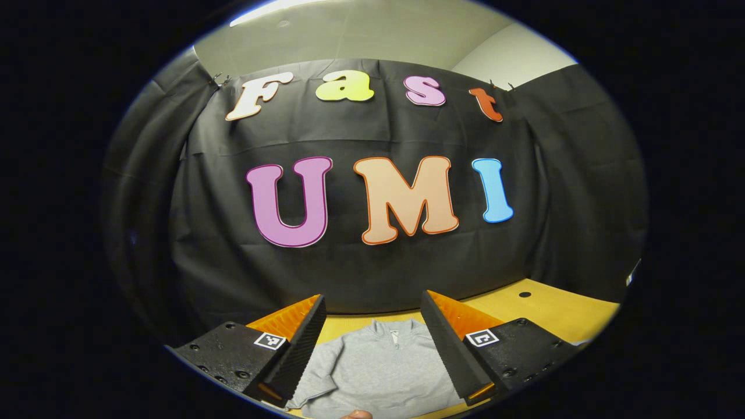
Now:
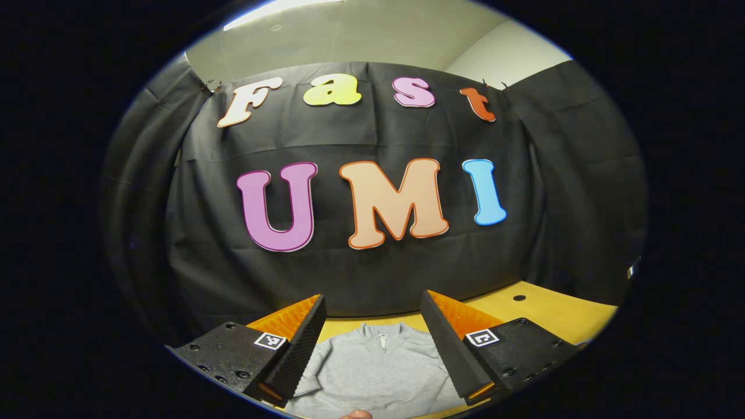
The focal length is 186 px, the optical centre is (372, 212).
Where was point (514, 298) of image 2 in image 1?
[520, 294]
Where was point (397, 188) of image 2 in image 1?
[410, 185]
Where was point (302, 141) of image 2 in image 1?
[315, 136]
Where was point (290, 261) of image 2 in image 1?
[300, 257]
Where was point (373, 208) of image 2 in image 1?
[387, 204]
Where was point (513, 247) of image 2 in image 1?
[519, 245]
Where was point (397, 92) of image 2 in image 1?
[408, 90]
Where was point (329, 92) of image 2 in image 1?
[342, 88]
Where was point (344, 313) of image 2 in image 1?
[353, 310]
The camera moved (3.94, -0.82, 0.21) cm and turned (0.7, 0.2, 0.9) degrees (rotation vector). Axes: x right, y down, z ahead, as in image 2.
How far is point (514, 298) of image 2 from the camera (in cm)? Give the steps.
Same point in image 1: (520, 294)
Lens distortion: too large to triangulate
Depth by eye ≈ 48.6 cm
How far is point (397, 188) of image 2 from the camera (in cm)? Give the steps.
Same point in image 1: (410, 185)
Lens distortion: small
With the camera's turn undone = (410, 185) rotated by (-0.7, -0.2, -0.9) degrees = (409, 187)
Parallax in x = 409 − 397 = 12 px
Pixels from centre = 409 − 372 = 37 px
Depth = (focal length × move right − pixels from centre × move ahead) ÷ parallax = (186 × 3.94 − 37 × 0.21) ÷ 12 = (732.84 − 7.77) ÷ 12 = 725.07 ÷ 12 = 60.4 cm
